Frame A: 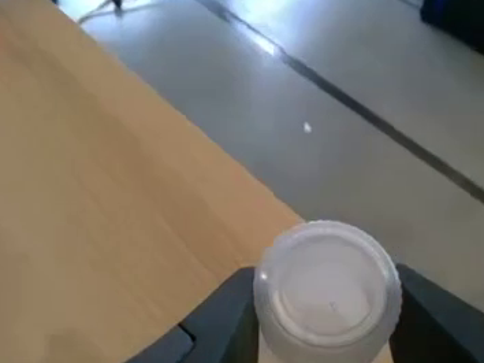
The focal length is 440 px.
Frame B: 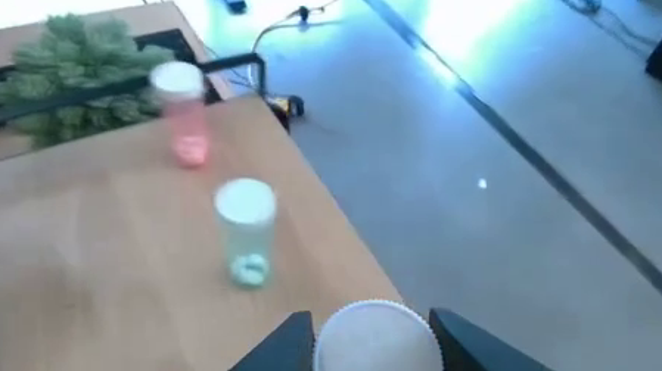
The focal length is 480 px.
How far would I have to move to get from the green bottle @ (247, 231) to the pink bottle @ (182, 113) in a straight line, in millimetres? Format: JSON {"estimate_mm": 101}
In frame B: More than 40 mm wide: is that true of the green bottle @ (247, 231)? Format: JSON {"estimate": false}
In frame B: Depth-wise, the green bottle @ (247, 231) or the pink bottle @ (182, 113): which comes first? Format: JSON {"estimate": "green bottle"}
